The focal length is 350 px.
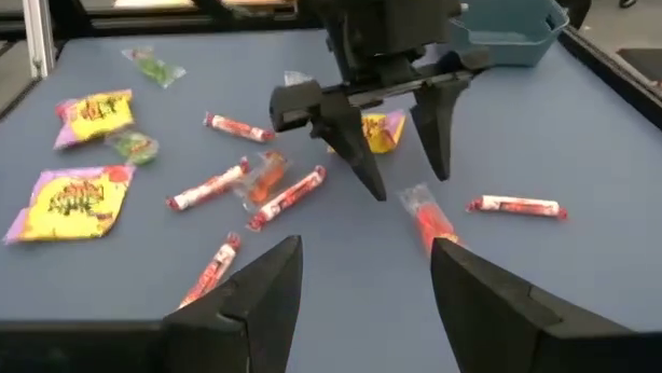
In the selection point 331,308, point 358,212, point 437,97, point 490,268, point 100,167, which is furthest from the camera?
point 100,167

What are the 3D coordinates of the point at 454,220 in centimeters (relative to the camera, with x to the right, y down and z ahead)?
(10.3, 2.8, 28.9)

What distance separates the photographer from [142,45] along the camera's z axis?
505 mm

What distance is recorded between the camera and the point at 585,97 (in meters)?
0.413

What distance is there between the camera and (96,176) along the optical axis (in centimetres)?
32.1

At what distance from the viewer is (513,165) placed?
1.092 ft

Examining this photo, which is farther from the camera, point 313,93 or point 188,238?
point 188,238

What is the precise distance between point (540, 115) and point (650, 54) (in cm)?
280.9

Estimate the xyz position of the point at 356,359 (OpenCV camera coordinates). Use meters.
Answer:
(0.016, 0.108, 0.216)

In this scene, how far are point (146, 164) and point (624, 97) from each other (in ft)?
1.774

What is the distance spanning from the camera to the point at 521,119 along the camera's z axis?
38.4 cm

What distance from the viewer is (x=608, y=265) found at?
0.259 meters

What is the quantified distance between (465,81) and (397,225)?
0.411 ft

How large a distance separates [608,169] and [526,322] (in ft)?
1.173

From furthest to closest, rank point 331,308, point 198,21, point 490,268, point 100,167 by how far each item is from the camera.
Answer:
point 198,21, point 100,167, point 331,308, point 490,268

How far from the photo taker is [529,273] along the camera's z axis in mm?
255

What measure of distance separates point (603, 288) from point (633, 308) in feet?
0.066

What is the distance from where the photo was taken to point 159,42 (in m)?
0.513

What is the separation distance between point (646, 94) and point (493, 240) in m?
0.294

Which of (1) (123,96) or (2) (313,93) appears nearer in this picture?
(2) (313,93)

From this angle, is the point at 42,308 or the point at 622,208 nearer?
the point at 42,308

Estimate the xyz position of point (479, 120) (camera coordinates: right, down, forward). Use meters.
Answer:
(0.164, -0.073, 0.383)

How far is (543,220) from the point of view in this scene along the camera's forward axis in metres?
0.288
